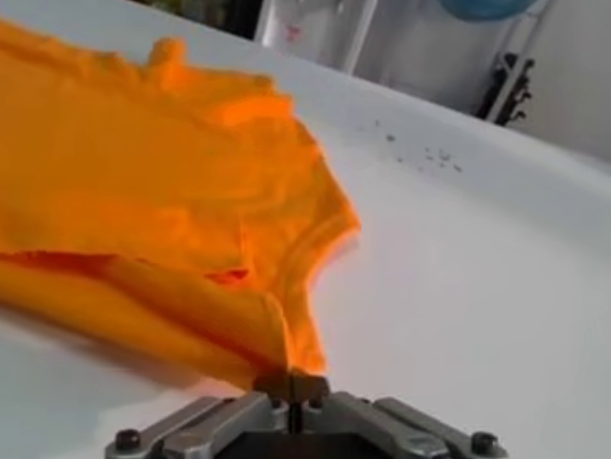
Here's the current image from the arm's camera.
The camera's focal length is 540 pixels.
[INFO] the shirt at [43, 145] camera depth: 0.341 m
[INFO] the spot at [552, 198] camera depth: 0.539 m
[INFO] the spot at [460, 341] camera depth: 0.321 m
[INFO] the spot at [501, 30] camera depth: 1.828 m
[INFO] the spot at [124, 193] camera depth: 0.325 m
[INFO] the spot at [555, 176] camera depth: 0.587 m
